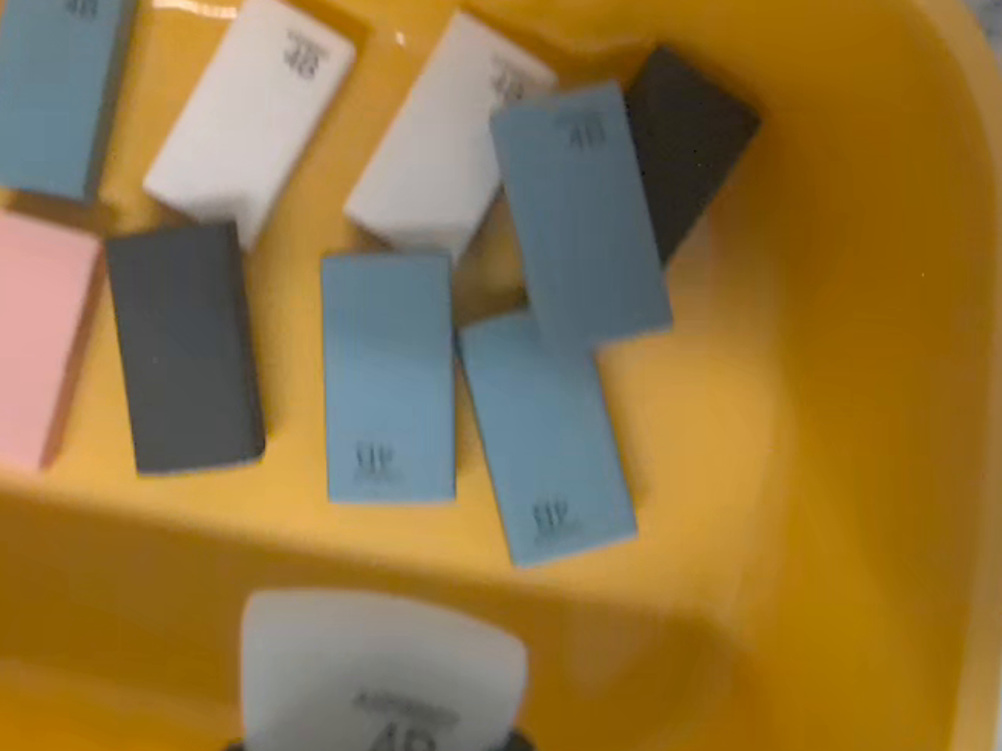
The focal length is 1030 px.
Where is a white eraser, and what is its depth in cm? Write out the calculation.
Pixel: (244, 127)
Edges: (194, 218), (307, 15)
Size in the image = sqrt((307 - 194)^2 + (218 - 15)^2) = 232 px
Physical size: about 4.4 cm
Depth = focal length * physical size / size in the image = 1030 * 4.4 / 232 = 19.5 cm
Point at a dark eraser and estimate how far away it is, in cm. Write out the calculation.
Pixel: (172, 268)
Edges: (121, 356), (250, 339)
Size in the image = sqrt((250 - 121)^2 + (356 - 339)^2) = 130 px
Physical size: about 2.5 cm
Depth = focal length * physical size / size in the image = 1030 * 2.5 / 130 = 19.8 cm
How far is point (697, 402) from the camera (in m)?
0.206
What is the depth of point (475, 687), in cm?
8.6
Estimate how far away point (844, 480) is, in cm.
18.2
